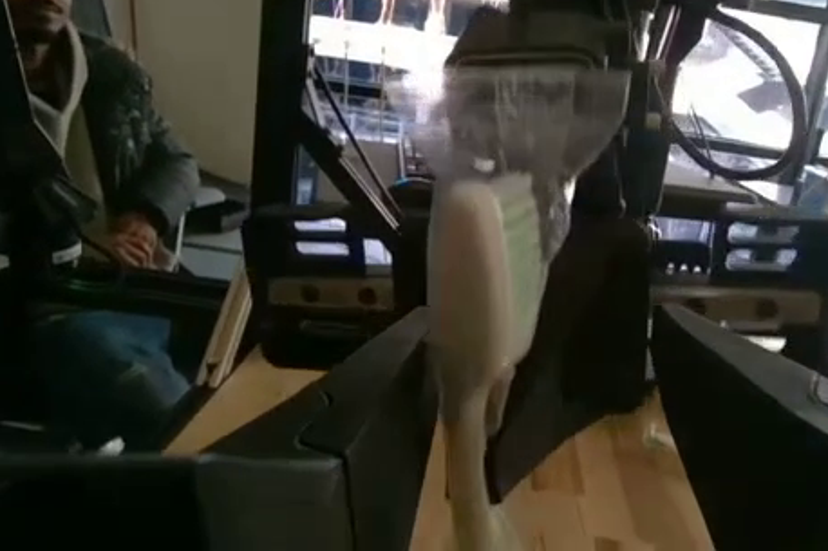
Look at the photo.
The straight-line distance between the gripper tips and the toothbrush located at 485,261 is 0.03 m.
